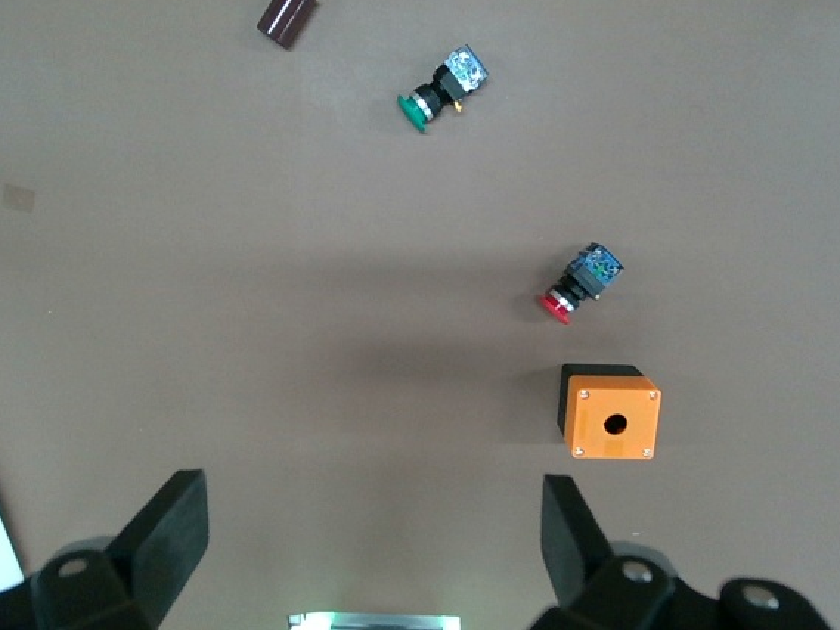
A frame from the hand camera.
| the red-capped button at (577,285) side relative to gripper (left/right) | Right. |
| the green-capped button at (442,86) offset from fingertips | Right 1.4 inches; up 7.4 inches; forward 14.2 inches. |
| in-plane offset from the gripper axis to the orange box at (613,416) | Right 7.9 inches; down 4.5 inches. |
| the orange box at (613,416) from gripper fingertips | 17.0 inches. |
